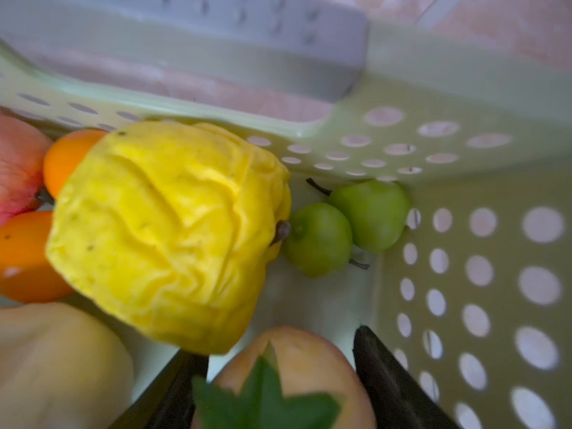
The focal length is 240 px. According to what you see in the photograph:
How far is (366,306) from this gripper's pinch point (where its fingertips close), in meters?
0.06

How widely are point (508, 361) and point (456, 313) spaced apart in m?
0.02

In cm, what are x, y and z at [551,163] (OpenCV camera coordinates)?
(6.8, -1.2, 6.2)

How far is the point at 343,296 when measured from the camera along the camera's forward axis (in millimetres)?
125

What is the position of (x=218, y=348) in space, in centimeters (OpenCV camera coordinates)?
(-1.8, 3.4, 6.6)

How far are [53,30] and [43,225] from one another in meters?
0.07

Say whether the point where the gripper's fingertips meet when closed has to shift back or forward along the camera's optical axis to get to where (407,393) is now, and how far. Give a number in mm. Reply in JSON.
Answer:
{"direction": "back", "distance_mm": 32}

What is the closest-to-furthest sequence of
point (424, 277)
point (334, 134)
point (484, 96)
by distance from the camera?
point (484, 96) → point (334, 134) → point (424, 277)

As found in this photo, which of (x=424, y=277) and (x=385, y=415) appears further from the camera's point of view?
(x=424, y=277)

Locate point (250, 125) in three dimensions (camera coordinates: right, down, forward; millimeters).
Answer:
(-11, -25, 70)

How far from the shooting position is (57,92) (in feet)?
0.21

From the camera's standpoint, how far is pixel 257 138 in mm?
77

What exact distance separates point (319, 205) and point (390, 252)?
49 mm

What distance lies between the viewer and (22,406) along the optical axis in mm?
61

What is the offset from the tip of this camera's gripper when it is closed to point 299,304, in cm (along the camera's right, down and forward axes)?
(1.0, -0.5, 2.5)

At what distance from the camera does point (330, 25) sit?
0.135ft

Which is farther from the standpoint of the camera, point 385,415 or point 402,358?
point 402,358

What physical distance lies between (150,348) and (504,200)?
145mm

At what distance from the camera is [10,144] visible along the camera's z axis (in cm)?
7.8

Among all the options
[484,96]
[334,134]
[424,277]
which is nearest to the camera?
[484,96]

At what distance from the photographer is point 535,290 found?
2.59 inches

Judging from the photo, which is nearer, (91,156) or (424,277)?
(91,156)

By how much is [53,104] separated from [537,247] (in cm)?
14.4

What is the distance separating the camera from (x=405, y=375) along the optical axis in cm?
7.0

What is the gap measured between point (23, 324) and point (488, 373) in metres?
0.14

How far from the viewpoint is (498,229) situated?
2.96 inches

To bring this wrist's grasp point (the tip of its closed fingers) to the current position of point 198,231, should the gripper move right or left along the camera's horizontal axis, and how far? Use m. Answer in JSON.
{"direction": "left", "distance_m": 0.018}
